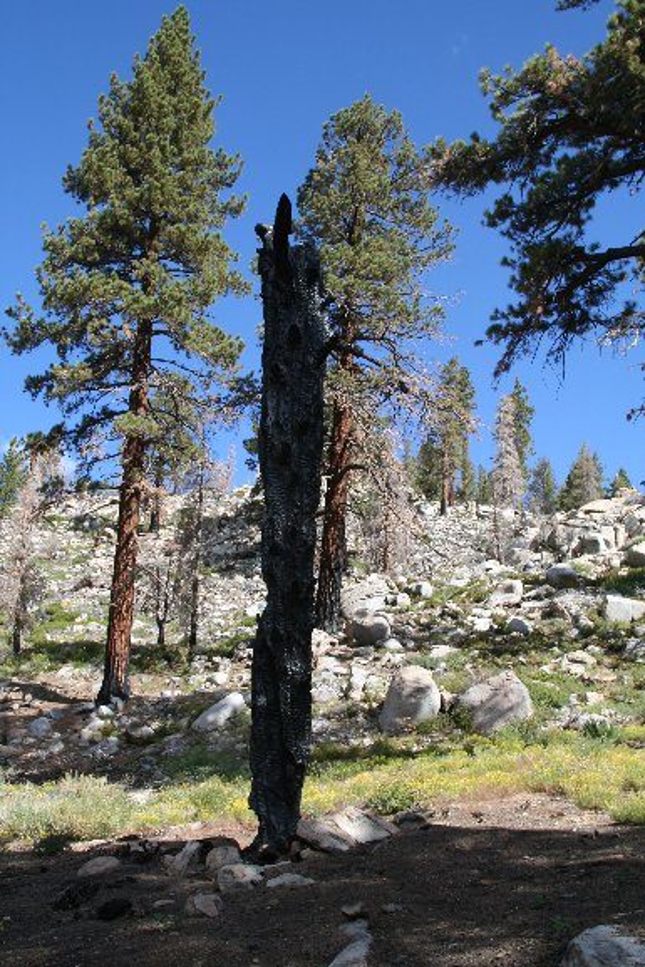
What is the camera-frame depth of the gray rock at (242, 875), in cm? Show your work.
Opposite edges: (215, 880), (261, 872)
Real size across the view ≈ 37.7 cm
Size in pixels = sqrt((261 - 215)^2 + (880 - 872)^2) = 47 px
Focal length ≈ 780 px
Depth = focal length * real size / size in pixels = 780 * 37.7 / 47 = 625.7 cm
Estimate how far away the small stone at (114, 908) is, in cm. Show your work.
Opposite edges: (96, 916), (131, 902)
Real size across the view ≈ 28.1 cm
Size in pixels = sqrt((131 - 96)^2 + (916 - 902)^2) = 38 px
Depth = focal length * real size / size in pixels = 780 * 28.1 / 38 = 576.8 cm
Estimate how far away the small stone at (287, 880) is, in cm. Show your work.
Opposite edges: (266, 882), (314, 881)
Real size across the view ≈ 37.8 cm
Size in pixels = sqrt((314 - 266)^2 + (882 - 881)^2) = 48 px
Depth = focal length * real size / size in pixels = 780 * 37.8 / 48 = 614.2 cm
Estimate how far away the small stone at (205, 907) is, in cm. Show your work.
Opposite edges: (185, 903), (222, 907)
Real size across the view ≈ 26.3 cm
Size in pixels = sqrt((222 - 185)^2 + (907 - 903)^2) = 37 px
Depth = focal length * real size / size in pixels = 780 * 26.3 / 37 = 554.4 cm
